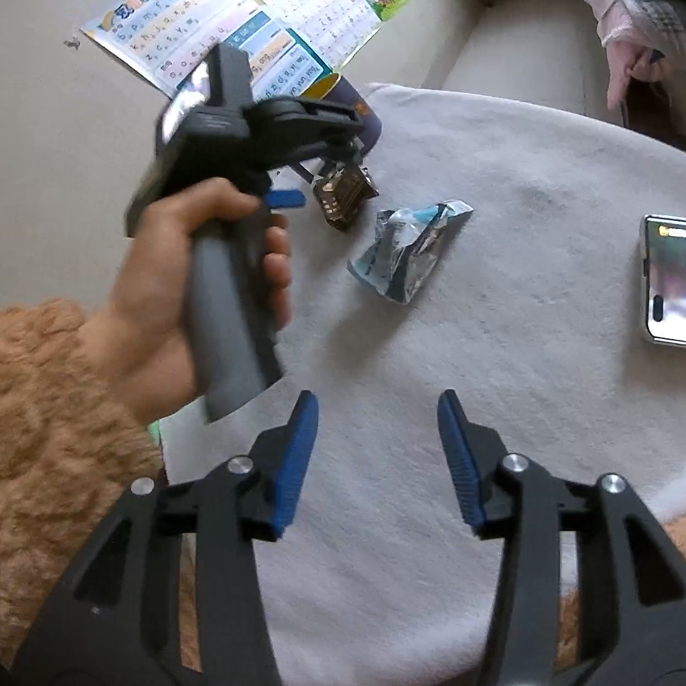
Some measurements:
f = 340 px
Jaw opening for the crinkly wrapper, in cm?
5.1

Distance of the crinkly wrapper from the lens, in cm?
20.6

